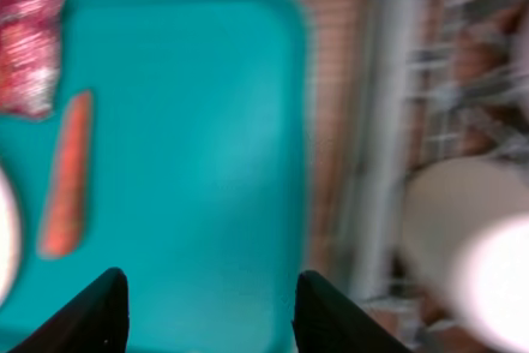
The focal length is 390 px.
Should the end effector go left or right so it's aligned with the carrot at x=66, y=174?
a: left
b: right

a

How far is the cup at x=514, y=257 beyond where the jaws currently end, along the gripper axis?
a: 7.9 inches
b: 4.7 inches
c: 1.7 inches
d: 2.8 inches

c

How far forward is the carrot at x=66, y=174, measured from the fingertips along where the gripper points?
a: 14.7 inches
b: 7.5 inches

b

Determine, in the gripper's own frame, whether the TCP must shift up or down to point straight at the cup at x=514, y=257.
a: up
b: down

b

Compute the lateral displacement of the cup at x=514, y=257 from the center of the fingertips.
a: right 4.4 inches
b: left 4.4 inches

a

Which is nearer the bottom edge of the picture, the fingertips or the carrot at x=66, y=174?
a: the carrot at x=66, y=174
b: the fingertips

b

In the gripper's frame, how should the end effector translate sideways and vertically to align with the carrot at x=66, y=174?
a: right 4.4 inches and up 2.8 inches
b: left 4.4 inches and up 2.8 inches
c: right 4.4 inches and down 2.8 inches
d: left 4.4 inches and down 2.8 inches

d

